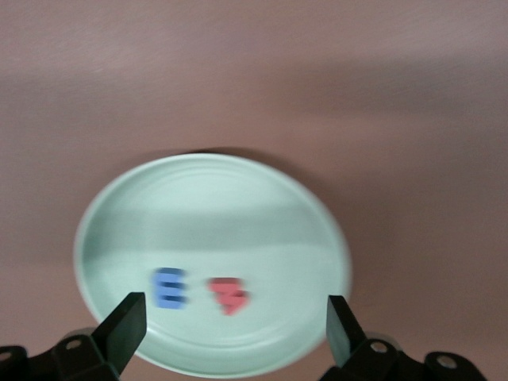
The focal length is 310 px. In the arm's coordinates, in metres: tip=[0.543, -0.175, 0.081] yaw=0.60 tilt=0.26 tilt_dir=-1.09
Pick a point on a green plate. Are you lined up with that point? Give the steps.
Green plate: at (143, 206)
Spot straight below the gripper: (246, 238)
Gap right in the picture ≈ -0.076 m
Gap up in the picture ≈ 0.028 m
Picture right, in the arm's axes = (cos(yaw), sin(yaw)) = (cos(0.60), sin(0.60)) = (0.825, 0.565)
Picture up, in the arm's axes = (-sin(yaw), cos(yaw)) = (-0.565, 0.825)
Move = gap right * picture right + gap up * picture up = -0.076 * (0.825, 0.565) + 0.028 * (-0.565, 0.825) = (-0.079, -0.020) m
New position = tip + move = (0.543, -0.175) + (-0.079, -0.020) = (0.464, -0.195) m
Length of the move = sqrt((-0.079)^2 + (-0.020)^2) = 0.081 m
Lined up (within 0.02 m)? 0.081 >= 0.02, so no
